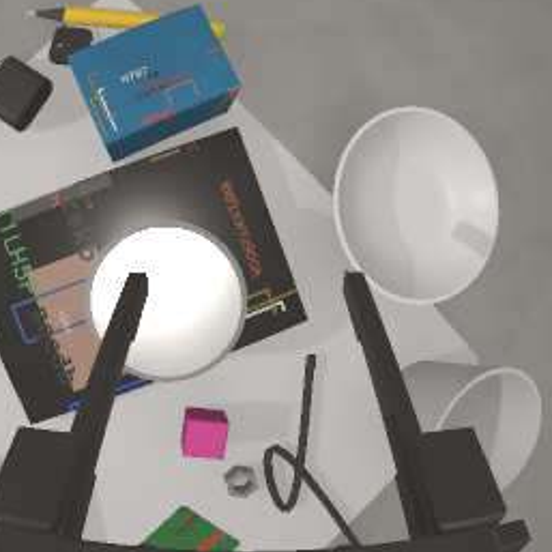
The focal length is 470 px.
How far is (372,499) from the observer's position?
0.325 m

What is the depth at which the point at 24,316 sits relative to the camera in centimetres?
24.7

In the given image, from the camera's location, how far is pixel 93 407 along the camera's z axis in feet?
0.368

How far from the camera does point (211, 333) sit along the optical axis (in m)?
0.240

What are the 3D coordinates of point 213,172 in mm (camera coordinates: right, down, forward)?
(-36, -60, 270)

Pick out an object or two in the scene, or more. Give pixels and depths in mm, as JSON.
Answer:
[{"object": "box", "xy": [155, 80], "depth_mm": 219}, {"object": "nut", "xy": [235, 475], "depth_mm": 287}, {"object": "cup", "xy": [484, 409], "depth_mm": 302}, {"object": "bowl", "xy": [415, 205], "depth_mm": 312}, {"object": "can", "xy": [177, 303], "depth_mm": 235}, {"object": "plug", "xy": [13, 93], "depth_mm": 225}]

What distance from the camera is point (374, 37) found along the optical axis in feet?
0.996

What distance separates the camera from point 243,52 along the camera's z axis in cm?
28.1

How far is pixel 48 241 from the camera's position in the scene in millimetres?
248

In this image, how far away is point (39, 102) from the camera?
0.241 meters
